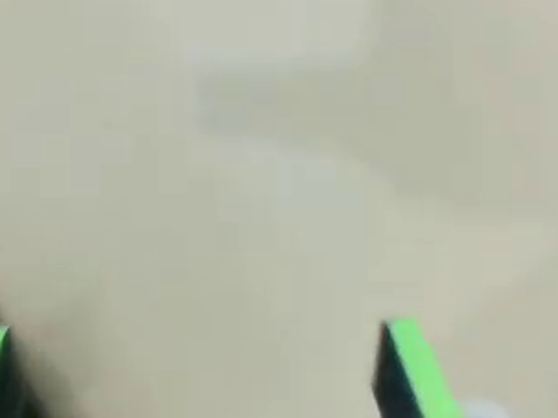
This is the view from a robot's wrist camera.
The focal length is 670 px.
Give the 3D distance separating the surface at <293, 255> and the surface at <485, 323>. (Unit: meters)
Roughly 0.103 m
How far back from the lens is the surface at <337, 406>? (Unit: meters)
Roughly 0.347 m
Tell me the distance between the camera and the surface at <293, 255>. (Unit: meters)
Roughly 0.321 m
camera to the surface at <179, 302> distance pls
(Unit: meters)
Roughly 0.336 m
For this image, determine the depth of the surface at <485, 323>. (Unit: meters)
Roughly 0.322 m
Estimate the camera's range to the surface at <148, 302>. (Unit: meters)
Roughly 0.338 m
